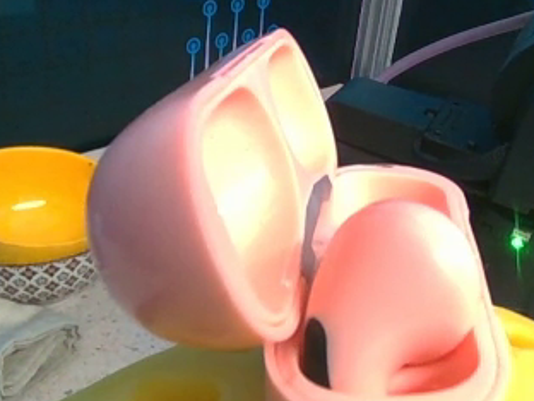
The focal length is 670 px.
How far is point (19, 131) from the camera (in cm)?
58.9
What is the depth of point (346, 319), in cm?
6.2
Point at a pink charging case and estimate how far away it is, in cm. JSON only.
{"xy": [202, 185], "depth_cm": 5.8}
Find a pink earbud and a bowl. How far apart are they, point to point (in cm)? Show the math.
Pink earbud: pixel (396, 288), depth ≈ 6.2 cm
Bowl: pixel (12, 201), depth ≈ 46.8 cm
Difference in the image plane ≈ 25.8 cm
Depth difference = 46.8 - 6.2 = 40.6 cm
Total distance = √(difference in the image plane² + depth difference²) = √(25.8² + 40.6²) = 48.1 cm
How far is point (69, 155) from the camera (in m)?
0.483
